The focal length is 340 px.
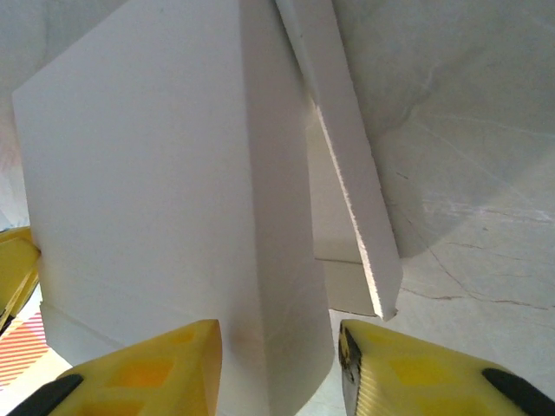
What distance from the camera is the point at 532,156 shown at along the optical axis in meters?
0.10

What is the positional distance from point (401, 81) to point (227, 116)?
57 mm

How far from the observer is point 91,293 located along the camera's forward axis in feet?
0.57

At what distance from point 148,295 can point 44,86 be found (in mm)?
118

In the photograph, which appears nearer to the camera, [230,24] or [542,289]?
[230,24]

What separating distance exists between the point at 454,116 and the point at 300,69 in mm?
50

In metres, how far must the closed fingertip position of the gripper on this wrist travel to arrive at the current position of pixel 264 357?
0.01

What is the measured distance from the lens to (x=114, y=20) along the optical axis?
117 mm

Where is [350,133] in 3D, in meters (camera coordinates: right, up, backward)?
(0.025, 0.025, -0.111)

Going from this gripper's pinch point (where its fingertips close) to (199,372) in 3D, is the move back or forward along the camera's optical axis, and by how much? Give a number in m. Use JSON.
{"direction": "back", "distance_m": 0.021}

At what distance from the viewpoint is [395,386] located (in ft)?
0.20

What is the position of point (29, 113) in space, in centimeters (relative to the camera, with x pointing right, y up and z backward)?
(-13.6, 5.3, -18.8)

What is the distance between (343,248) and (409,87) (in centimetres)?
8.1

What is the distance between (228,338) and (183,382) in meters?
0.05

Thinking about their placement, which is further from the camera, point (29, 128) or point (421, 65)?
point (29, 128)

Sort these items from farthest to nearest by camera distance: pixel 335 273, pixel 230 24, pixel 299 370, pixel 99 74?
pixel 335 273
pixel 99 74
pixel 299 370
pixel 230 24

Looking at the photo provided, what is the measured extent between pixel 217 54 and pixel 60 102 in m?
0.11

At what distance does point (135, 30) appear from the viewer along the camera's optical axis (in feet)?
0.36

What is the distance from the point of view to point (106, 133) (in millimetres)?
137

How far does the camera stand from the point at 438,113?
0.347 feet

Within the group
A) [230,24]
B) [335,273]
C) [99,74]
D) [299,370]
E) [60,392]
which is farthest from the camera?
[335,273]

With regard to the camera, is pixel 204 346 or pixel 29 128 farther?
pixel 29 128

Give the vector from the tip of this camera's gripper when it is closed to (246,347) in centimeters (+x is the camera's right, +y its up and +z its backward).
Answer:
(-1.0, -0.7, -1.0)

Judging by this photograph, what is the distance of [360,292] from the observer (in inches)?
6.88

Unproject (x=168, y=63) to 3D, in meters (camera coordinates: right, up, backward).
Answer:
(-0.032, 0.044, -0.103)

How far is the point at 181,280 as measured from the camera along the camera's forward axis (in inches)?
4.76

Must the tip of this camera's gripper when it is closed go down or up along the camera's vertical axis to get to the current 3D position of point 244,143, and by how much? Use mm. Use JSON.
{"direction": "up", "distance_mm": 52}
